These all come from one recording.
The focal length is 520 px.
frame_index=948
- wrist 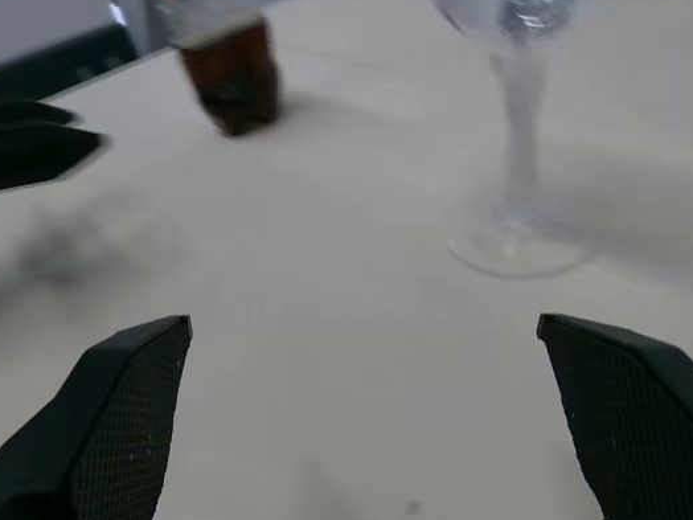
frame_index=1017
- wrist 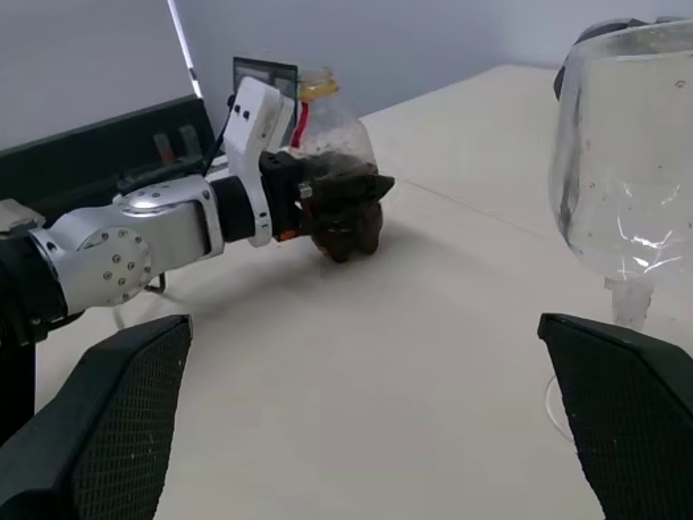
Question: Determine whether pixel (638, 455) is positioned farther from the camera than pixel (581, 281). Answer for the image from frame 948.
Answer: no

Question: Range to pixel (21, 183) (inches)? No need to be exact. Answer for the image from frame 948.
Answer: 10 inches

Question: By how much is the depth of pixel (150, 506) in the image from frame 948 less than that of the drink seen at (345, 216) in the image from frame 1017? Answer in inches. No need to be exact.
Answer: 13 inches

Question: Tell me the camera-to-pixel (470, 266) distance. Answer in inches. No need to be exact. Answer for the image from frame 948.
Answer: 9 inches

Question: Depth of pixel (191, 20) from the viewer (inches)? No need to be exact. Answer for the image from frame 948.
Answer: 13 inches

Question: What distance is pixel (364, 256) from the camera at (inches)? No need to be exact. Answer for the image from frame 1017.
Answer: 17 inches

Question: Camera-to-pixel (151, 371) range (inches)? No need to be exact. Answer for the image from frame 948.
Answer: 3 inches

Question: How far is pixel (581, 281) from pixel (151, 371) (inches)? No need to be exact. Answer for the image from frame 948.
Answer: 7 inches

